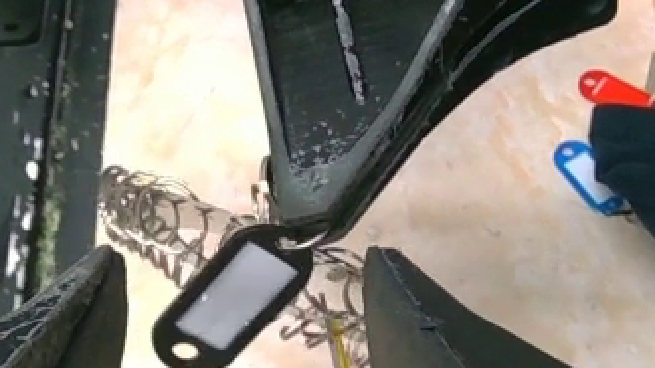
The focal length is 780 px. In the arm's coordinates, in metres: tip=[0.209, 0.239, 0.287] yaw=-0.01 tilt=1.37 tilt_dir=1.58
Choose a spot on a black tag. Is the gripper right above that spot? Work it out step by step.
Black tag: pixel (254, 276)
Going straight down, the gripper lands at: (264, 312)
Gap right in the image ≈ -0.002 m
Gap up in the image ≈ 0.007 m
Image right, in the arm's axes = (cos(yaw), sin(yaw)) = (cos(-0.01), sin(-0.01)) = (1.000, -0.010)
Image up, in the arm's axes = (-sin(yaw), cos(yaw)) = (0.010, 1.000)
Move = gap right × image right + gap up × image up = -0.002 × (1.000, -0.010) + 0.007 × (0.010, 1.000) = (-0.002, 0.007) m
Goal = tip + move = (0.209, 0.239) + (-0.002, 0.007) = (0.207, 0.246) m
Length of the move = √((-0.002)² + 0.007²) = 0.007 m
Lined up (within 0.02 m)? 0.007 < 0.02, so yes
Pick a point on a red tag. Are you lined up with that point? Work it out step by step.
Red tag: pixel (600, 88)
Going straight down, the gripper lands at: (264, 312)
Gap right in the image ≈ 0.183 m
Gap up in the image ≈ 0.205 m
Image right, in the arm's axes = (cos(yaw), sin(yaw)) = (cos(-0.01), sin(-0.01)) = (1.000, -0.010)
Image up, in the arm's axes = (-sin(yaw), cos(yaw)) = (0.010, 1.000)
Move = gap right × image right + gap up × image up = 0.183 × (1.000, -0.010) + 0.205 × (0.010, 1.000) = (0.185, 0.203) m
Goal = tip + move = (0.209, 0.239) + (0.185, 0.203) = (0.394, 0.442) m
Length of the move = √(0.185² + 0.203²) = 0.275 m
Lined up (within 0.02 m)? 0.275 ≥ 0.02, so no
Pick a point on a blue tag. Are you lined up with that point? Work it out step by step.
Blue tag: pixel (574, 161)
Going straight down, the gripper lands at: (264, 312)
Gap right in the image ≈ 0.158 m
Gap up in the image ≈ 0.157 m
Image right, in the arm's axes = (cos(yaw), sin(yaw)) = (cos(-0.01), sin(-0.01)) = (1.000, -0.010)
Image up, in the arm's axes = (-sin(yaw), cos(yaw)) = (0.010, 1.000)
Move = gap right × image right + gap up × image up = 0.158 × (1.000, -0.010) + 0.157 × (0.010, 1.000) = (0.160, 0.155) m
Goal = tip + move = (0.209, 0.239) + (0.160, 0.155) = (0.369, 0.394) m
Length of the move = √(0.160² + 0.155²) = 0.223 m
Lined up (within 0.02 m)? 0.223 ≥ 0.02, so no
